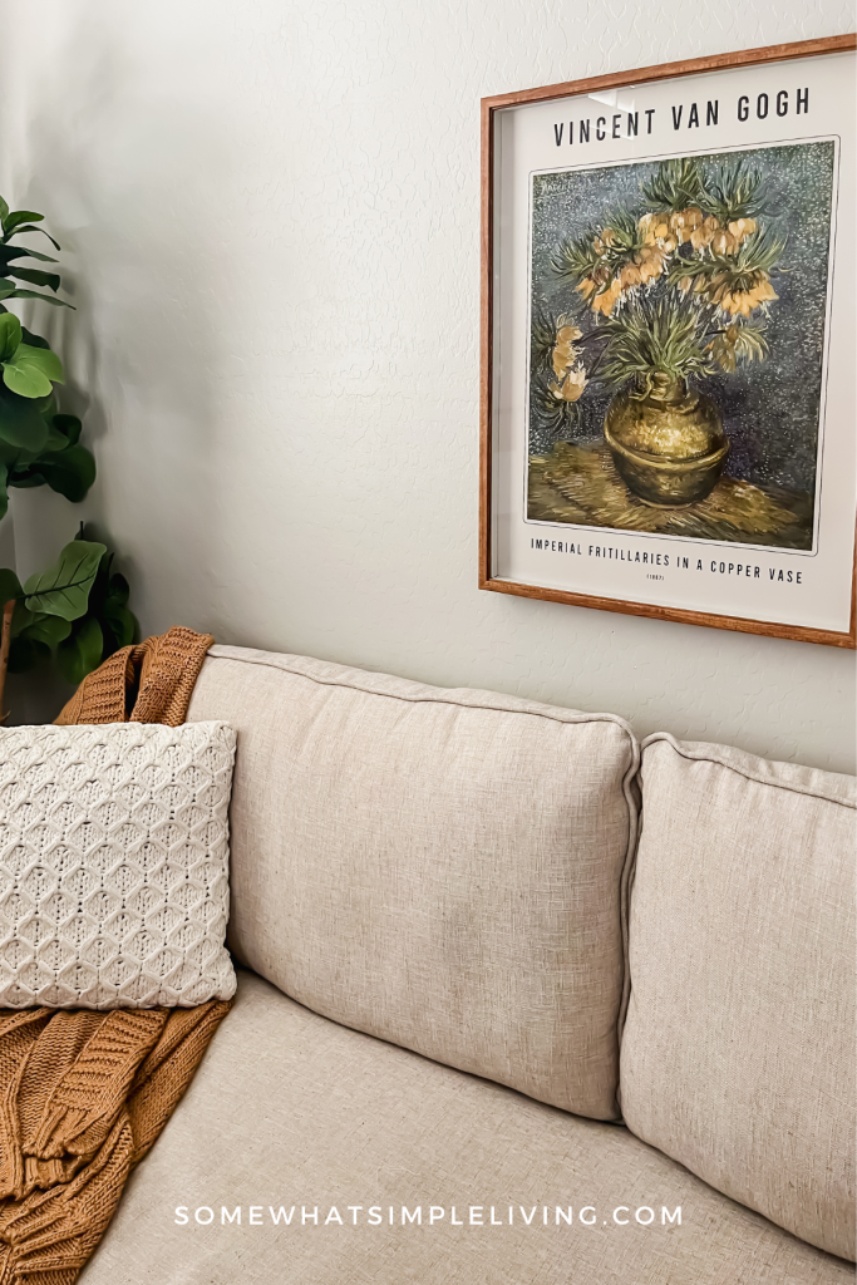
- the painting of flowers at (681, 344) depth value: 1.7 m.
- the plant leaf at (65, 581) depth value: 2.2 m.
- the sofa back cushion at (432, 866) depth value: 1.7 m.
